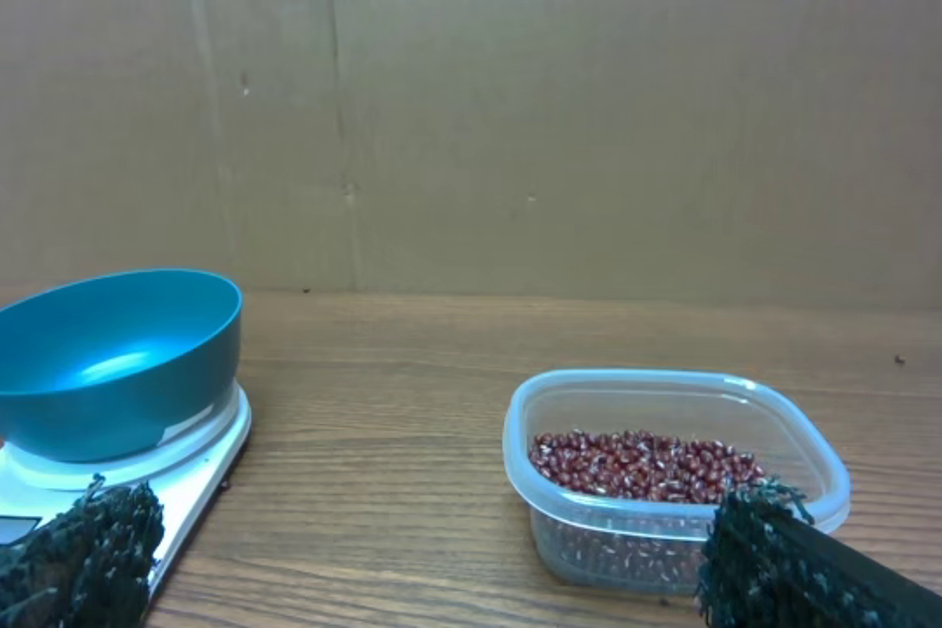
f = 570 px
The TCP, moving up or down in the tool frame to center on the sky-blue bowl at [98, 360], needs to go 13.6 centimeters down.
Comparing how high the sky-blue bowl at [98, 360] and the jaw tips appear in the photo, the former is higher.
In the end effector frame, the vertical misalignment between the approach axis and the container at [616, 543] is 13.0 centimeters down.
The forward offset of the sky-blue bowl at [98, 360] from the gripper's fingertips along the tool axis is 29.3 centimeters.
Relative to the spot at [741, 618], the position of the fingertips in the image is higher.
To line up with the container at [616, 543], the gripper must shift right.
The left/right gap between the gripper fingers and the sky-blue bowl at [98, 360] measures 25.6 centimeters left.
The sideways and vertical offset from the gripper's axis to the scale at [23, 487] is 25.0 centimeters left and 16.4 centimeters down.
